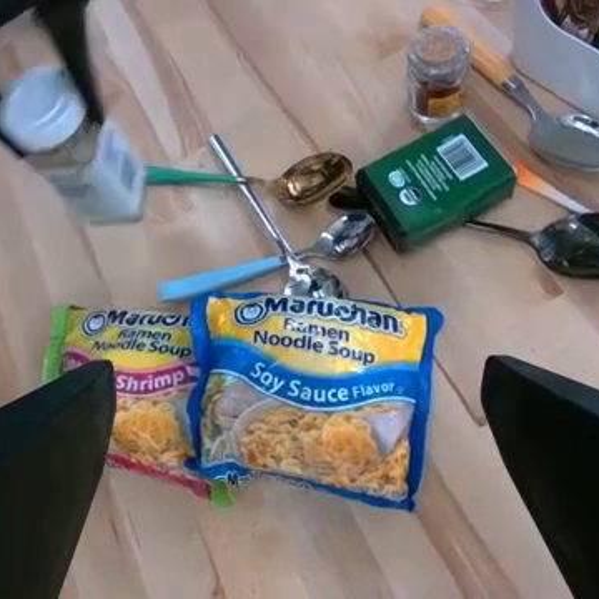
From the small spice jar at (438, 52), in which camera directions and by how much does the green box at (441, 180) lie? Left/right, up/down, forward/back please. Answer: right 0.000 metres, down 0.082 metres, back 0.004 metres
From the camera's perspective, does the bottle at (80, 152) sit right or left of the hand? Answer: left
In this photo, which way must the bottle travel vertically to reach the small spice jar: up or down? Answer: up
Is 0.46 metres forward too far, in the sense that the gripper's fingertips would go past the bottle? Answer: yes
